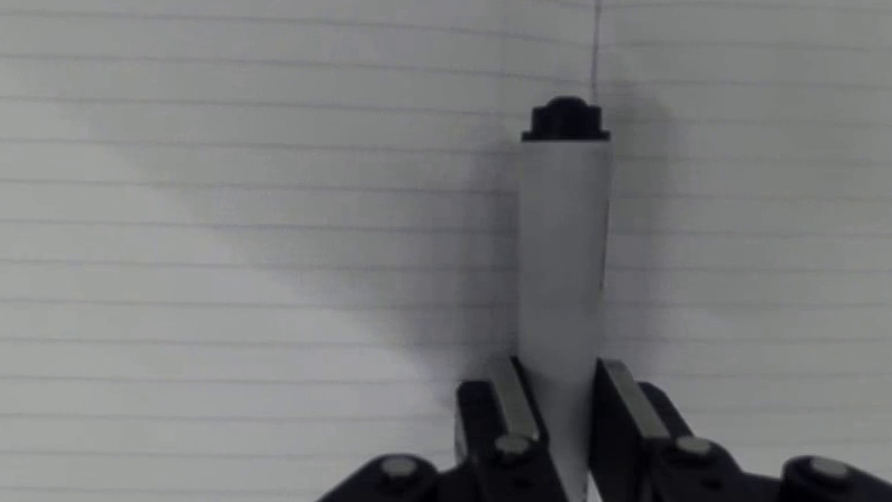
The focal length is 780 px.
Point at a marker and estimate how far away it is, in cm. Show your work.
Pixel: (563, 226)
Edge pixels: (516, 298), (601, 301)
Size in the image = √((601 - 516)² + (301 - 298)²) = 85 px
Real size ≈ 1.7 cm
Distance from the camera = focal length × real size / size in the image = 780 × 1.7 / 85 = 15.6 cm
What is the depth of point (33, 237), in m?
0.16
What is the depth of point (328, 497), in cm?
11.4
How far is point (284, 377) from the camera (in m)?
0.17
